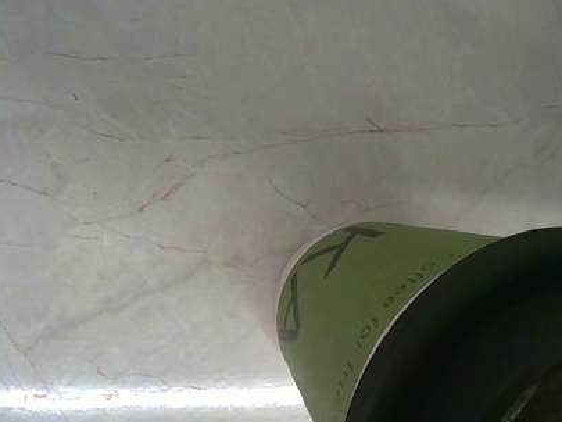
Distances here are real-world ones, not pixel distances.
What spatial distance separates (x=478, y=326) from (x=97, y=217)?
12.8 cm

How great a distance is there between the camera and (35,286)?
0.574ft

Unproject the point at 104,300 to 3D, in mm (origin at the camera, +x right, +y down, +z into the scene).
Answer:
(-58, 30, 181)

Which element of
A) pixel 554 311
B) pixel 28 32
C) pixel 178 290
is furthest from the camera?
pixel 178 290

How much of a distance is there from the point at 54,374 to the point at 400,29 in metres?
0.17

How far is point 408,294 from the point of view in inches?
4.26

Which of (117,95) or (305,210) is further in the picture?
(305,210)

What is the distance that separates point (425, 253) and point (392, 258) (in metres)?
0.01

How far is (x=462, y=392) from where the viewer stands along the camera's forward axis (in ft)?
0.28

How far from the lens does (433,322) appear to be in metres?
0.09

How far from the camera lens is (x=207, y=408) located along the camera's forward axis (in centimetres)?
19.6

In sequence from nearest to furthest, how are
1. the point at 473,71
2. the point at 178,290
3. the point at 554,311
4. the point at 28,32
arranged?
the point at 554,311
the point at 28,32
the point at 178,290
the point at 473,71

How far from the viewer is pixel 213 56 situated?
0.18 metres

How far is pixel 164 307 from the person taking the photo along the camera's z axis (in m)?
0.19

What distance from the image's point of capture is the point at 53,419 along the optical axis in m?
0.18

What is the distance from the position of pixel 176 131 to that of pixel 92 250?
0.155 feet

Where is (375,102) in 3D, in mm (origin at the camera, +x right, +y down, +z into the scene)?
(34, -39, 198)

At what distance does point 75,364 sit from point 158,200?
61mm

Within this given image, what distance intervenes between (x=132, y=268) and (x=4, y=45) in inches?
2.97

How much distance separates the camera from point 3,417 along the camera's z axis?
17.7 cm

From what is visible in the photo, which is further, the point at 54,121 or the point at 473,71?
the point at 473,71

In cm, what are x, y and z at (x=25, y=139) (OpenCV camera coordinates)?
(-7.6, -2.1, 16.9)
